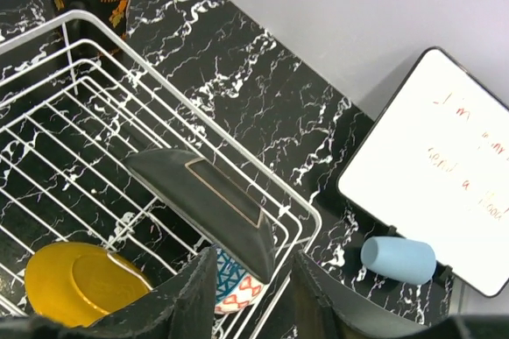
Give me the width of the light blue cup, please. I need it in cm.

6.9

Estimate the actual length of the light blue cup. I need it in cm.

12.1

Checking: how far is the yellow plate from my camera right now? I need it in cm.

30.8

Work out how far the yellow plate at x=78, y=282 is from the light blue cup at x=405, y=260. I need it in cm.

47.9

